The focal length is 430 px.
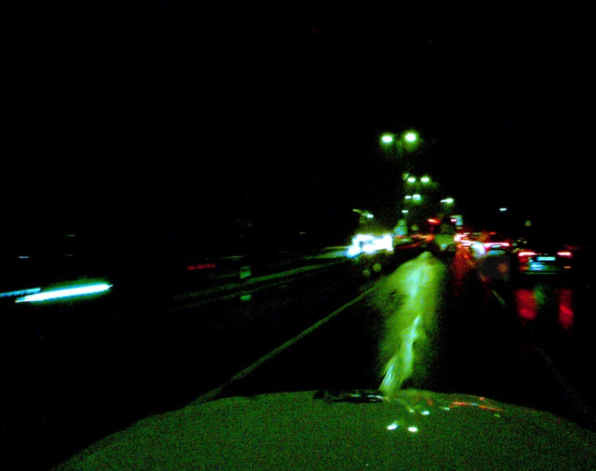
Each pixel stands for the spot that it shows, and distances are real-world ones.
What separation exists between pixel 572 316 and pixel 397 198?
2986 cm

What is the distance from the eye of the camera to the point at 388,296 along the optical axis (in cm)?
1069

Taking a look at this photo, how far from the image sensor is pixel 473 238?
40335 mm

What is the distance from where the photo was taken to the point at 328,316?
8.06 meters

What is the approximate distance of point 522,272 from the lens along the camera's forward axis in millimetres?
14246

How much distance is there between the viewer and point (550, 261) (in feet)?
43.5

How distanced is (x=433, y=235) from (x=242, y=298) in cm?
2777

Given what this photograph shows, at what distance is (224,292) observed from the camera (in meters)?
8.19

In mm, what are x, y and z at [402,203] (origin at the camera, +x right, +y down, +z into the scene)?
(9174, -2766, 36496)

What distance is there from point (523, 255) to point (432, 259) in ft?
68.2

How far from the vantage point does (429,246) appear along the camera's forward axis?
34.3m

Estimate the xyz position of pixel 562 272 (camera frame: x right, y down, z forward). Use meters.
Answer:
(9.37, 1.32, 14.23)

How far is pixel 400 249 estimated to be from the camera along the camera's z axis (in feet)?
111

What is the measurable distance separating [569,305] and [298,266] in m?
6.53

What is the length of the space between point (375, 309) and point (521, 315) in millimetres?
2780

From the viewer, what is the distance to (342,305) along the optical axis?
942cm

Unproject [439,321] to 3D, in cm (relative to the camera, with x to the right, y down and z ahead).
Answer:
(248, 150, 729)
